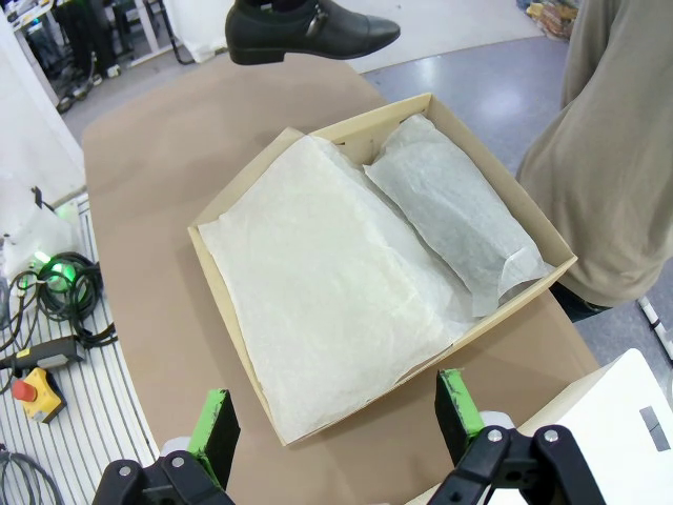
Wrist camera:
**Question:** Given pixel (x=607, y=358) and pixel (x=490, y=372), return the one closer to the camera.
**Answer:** Pixel (x=490, y=372).

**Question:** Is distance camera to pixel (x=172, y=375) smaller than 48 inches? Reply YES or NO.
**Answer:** YES.

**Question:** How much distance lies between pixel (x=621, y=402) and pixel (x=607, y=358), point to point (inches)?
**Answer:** 43.7 inches.

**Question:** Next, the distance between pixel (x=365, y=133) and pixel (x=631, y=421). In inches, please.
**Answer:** 18.6 inches.

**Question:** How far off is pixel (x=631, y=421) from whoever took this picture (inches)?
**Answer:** 11.3 inches.

